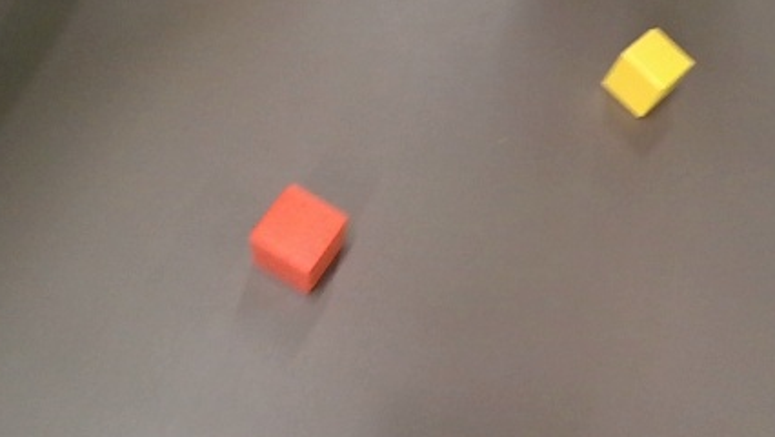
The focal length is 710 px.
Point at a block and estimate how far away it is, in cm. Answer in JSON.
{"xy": [297, 239], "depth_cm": 49.6}
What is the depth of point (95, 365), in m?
0.474
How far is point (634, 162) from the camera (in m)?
0.640
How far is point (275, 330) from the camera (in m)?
0.511
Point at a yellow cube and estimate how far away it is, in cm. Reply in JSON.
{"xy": [648, 68], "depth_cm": 62.4}
